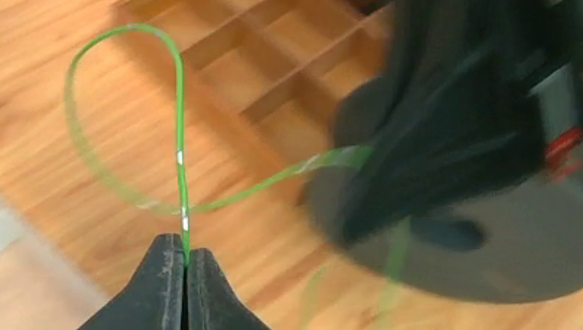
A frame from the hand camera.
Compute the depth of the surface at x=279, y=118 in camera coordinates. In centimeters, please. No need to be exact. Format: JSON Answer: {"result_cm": 62}
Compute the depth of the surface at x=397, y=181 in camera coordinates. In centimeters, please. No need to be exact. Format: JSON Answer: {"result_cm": 27}
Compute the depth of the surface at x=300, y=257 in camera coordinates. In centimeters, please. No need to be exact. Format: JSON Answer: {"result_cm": 55}
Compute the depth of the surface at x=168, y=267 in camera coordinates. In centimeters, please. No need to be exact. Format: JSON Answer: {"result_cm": 12}
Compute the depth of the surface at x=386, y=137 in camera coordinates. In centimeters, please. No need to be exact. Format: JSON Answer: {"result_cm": 26}
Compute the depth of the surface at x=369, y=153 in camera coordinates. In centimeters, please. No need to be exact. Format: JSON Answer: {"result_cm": 27}
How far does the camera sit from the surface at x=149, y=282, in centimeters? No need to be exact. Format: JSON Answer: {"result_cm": 11}
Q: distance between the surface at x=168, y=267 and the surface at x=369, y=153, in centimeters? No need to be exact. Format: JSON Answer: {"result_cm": 16}
